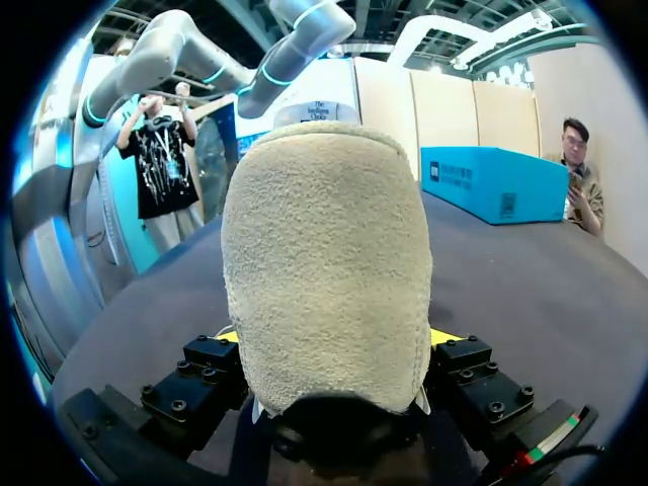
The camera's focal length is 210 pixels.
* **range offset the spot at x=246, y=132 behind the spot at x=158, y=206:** 0.6 m.
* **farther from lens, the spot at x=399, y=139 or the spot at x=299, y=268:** The spot at x=399, y=139.
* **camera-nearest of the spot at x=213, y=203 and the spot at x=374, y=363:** The spot at x=374, y=363.
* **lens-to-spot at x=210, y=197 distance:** 2.1 m.
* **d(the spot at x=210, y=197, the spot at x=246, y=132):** 1.0 m.
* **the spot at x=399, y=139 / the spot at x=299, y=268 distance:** 2.2 m.
